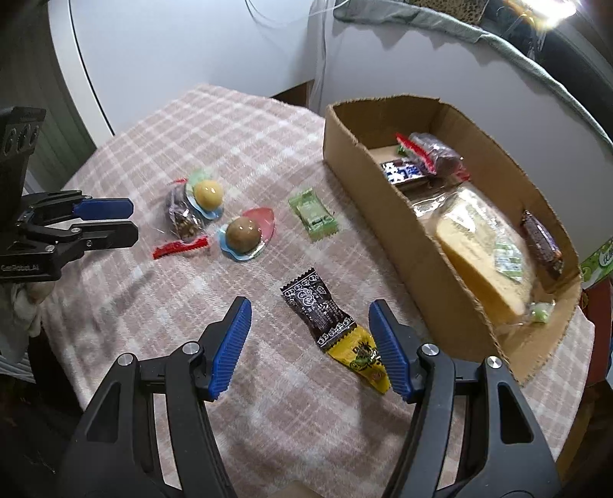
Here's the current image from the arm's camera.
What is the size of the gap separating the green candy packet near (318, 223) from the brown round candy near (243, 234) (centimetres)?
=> about 3 centimetres
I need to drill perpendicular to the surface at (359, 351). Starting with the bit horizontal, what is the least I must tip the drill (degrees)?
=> about 71°
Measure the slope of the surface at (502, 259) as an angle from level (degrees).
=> about 4°
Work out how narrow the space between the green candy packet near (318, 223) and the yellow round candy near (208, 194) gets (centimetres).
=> about 6 centimetres
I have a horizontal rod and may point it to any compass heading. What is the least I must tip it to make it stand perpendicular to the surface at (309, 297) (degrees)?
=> about 76°
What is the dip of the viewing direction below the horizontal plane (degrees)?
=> about 61°
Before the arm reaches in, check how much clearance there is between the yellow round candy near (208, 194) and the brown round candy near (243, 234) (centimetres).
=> about 3 centimetres
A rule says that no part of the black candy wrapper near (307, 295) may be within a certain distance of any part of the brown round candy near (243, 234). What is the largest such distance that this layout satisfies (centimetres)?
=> about 4 centimetres
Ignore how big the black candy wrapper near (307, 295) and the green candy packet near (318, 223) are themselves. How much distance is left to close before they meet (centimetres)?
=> about 3 centimetres
